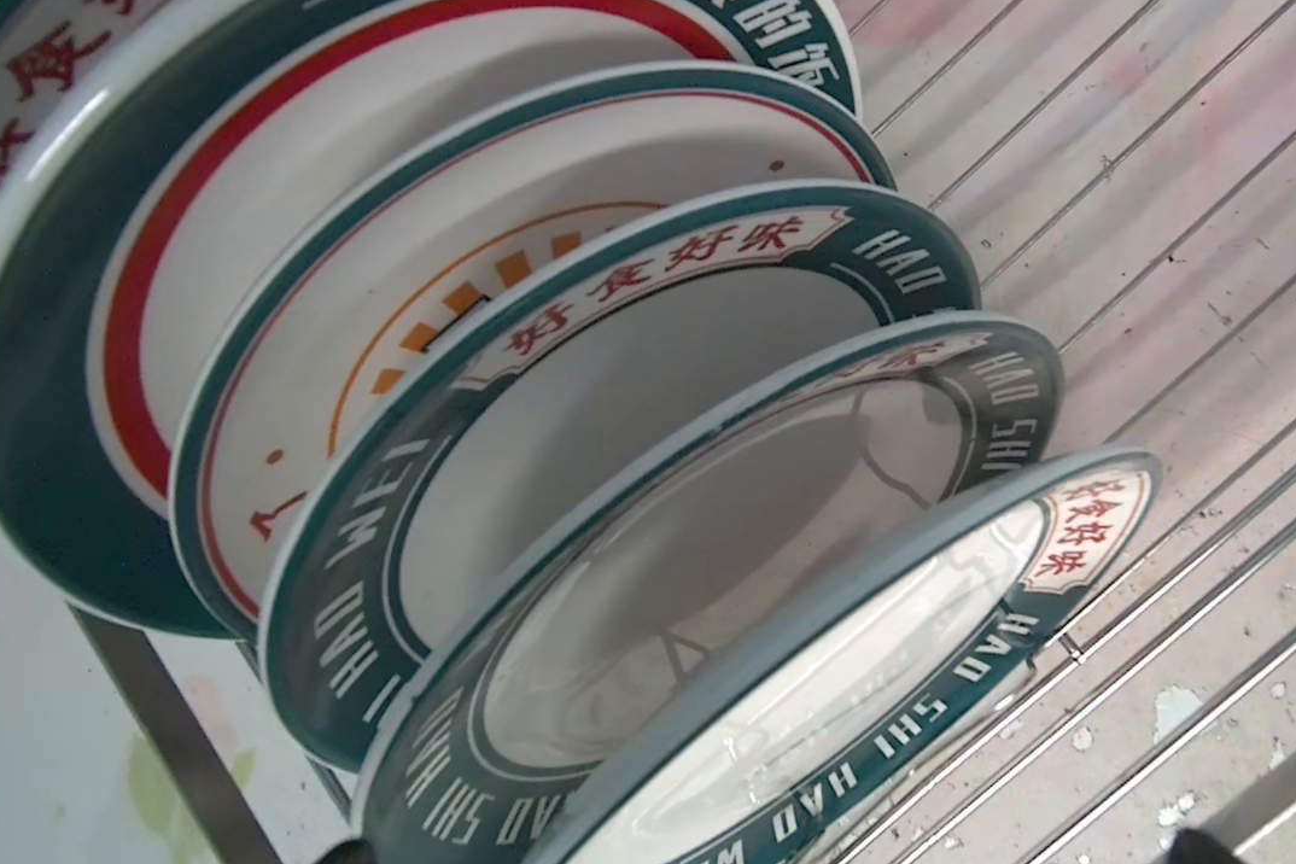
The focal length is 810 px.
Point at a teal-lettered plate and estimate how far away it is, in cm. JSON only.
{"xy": [728, 286], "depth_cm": 16.5}
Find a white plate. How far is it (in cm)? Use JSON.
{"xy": [824, 704], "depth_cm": 20.8}
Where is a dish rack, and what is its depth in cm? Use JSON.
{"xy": [1250, 175], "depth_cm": 27.2}
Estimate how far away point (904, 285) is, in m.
0.186
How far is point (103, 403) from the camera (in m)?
0.148
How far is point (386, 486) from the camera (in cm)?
14.4
